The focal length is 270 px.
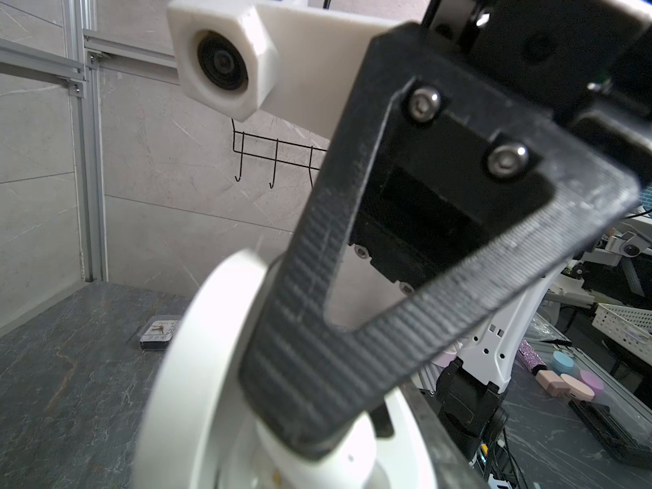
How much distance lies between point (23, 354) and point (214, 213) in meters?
0.377

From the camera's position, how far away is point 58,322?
52.1 cm

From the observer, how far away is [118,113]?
582 mm

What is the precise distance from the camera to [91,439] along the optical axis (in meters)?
0.367

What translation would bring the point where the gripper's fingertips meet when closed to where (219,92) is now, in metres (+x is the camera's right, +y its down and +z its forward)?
(-0.043, -0.102, 0.009)

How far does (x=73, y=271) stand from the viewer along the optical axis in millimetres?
639

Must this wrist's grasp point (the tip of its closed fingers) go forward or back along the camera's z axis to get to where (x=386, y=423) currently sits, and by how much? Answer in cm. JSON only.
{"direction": "back", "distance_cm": 3.7}

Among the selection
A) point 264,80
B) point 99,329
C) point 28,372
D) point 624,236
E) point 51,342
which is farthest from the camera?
point 624,236

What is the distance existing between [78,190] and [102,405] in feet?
1.449

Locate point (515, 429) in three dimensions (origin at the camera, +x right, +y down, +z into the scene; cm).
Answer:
(34.3, 31.1, 50.2)

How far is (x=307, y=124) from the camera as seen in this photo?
0.115 metres

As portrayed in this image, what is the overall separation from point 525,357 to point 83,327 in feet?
3.117

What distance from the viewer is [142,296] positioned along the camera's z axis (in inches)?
24.87

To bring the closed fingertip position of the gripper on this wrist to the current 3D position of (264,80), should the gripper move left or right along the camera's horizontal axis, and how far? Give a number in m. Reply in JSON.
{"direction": "left", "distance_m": 0.023}

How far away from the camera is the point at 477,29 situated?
0.067 metres

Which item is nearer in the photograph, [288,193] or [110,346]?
[110,346]

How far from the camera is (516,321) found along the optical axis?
344 millimetres

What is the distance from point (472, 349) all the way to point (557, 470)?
279 millimetres

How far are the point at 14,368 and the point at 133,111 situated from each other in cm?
46.9

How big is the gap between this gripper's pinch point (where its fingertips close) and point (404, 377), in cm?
6.2

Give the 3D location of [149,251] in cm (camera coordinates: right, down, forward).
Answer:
(-43.8, 1.5, 69.1)

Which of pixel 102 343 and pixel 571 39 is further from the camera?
pixel 102 343

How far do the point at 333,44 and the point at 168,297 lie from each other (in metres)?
0.694

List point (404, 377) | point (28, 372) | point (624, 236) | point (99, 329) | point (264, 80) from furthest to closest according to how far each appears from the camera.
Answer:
point (624, 236)
point (99, 329)
point (28, 372)
point (264, 80)
point (404, 377)

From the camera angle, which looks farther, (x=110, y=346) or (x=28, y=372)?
(x=110, y=346)

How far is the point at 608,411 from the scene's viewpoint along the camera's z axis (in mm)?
544

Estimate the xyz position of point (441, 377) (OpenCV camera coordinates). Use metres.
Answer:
(0.168, 0.181, 0.404)
